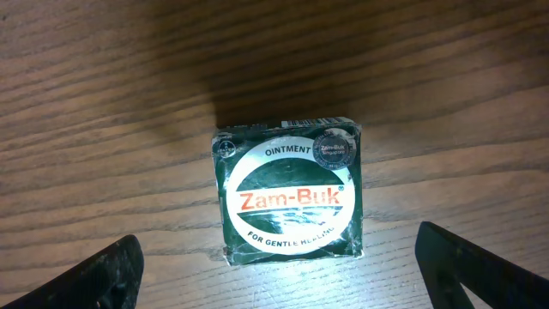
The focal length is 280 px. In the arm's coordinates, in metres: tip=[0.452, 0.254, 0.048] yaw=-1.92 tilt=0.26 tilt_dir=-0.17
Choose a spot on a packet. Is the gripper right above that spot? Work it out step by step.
Packet: at (286, 166)
Going straight down, the gripper lands at: (274, 220)
Gap right in the image: about 0.005 m
Gap up in the image: about 0.025 m
Image right, in the arm's axes = (cos(yaw), sin(yaw)) = (cos(-1.92), sin(-1.92)) = (-0.342, -0.940)
Image up, in the arm's axes = (-sin(yaw), cos(yaw)) = (0.940, -0.342)
Move = gap right * image right + gap up * image up = 0.005 * (-0.342, -0.940) + 0.025 * (0.940, -0.342) = (0.022, -0.013) m
Target = tip + move = (0.452, 0.254) + (0.022, -0.013) = (0.474, 0.241) m
Length of the move = sqrt(0.022^2 + (-0.013)^2) = 0.026 m
Lined up (within 0.02 m)? 0.026 >= 0.02, so no
